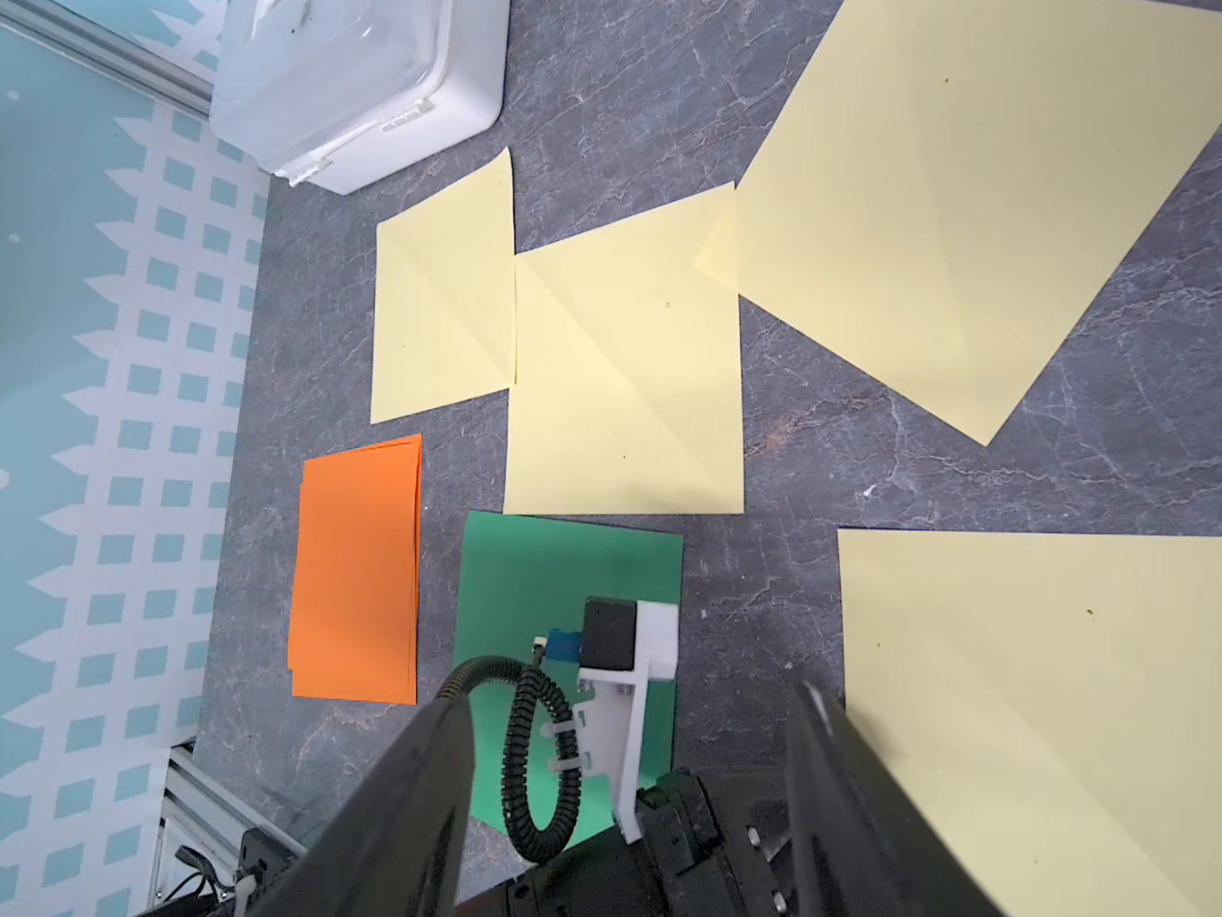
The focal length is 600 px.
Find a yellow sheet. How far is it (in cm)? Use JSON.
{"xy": [623, 405], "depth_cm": 40.0}
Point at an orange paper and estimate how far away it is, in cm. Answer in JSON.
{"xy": [355, 572], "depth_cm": 54.5}
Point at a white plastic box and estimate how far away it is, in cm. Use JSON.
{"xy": [361, 74], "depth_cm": 46.2}
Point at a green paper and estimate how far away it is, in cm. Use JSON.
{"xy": [534, 565], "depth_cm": 42.4}
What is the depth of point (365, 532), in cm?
54.6
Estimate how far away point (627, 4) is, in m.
0.46
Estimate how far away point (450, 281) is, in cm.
52.7
